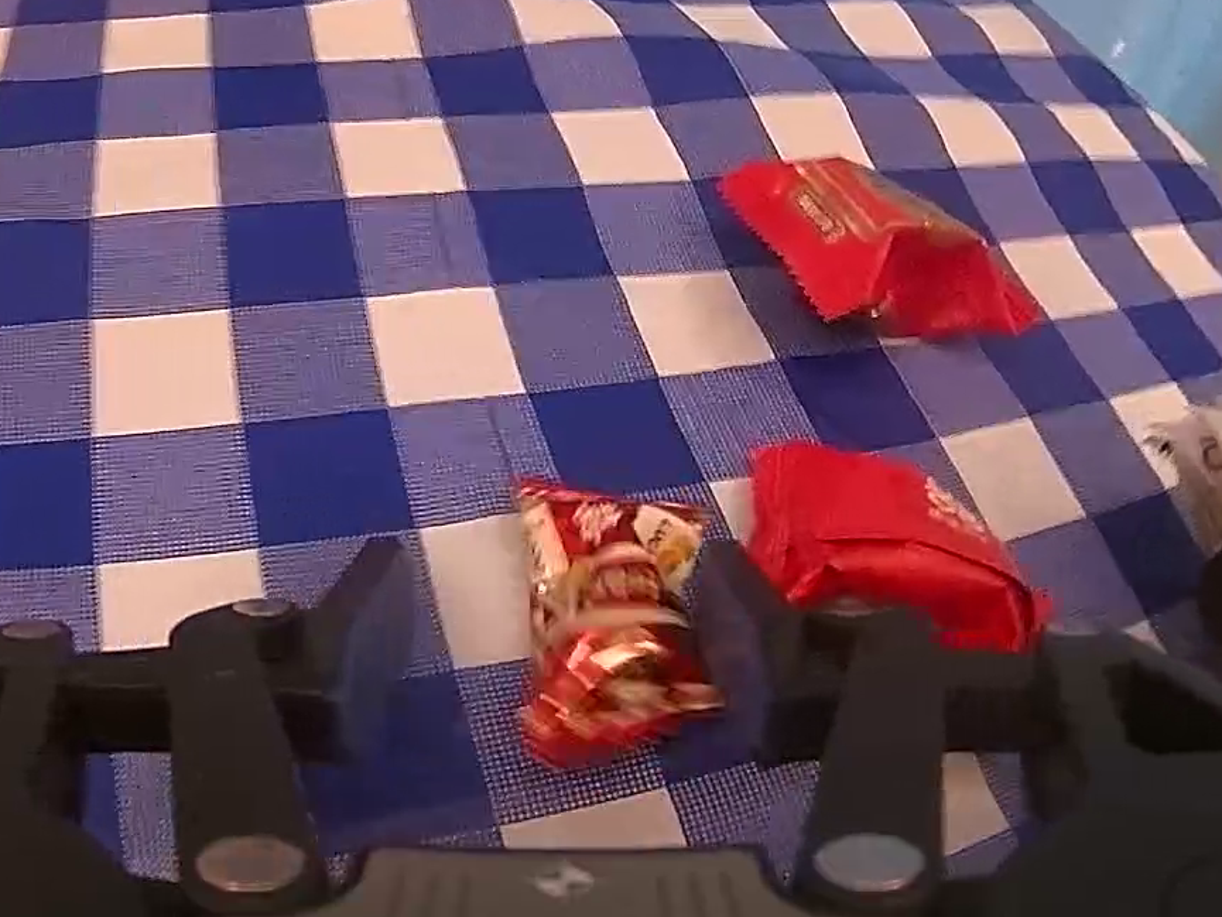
Q1. Suppose the camera faces due south. Is the red packet located at (859,243) on the west or east side of the small red patterned candy located at (616,677)?
A1. west

Q2. To touch the small red patterned candy located at (616,677) and then the red packet located at (859,243), should the gripper travel to the left or right?
A2. right

Q3. Which way should the camera pan to bring the checked cloth located at (98,243) to the centre of the view, left or right?
A3. left

Q4. Dragging both straight at the camera, does the red packet located at (859,243) reach it before the small red patterned candy located at (616,677)?
A4. no

Q5. Suppose a radar at the camera lens pinged once. Would the echo off the small red patterned candy located at (616,677) arrive before the echo off the red packet located at (859,243)?
A5. yes

